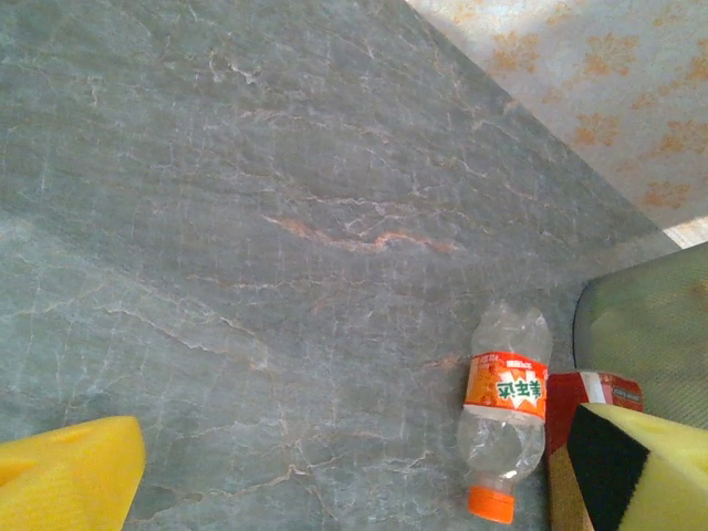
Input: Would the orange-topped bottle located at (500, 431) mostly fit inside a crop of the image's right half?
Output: yes
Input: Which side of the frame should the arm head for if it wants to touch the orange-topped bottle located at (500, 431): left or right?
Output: right
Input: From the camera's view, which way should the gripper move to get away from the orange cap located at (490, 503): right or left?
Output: left
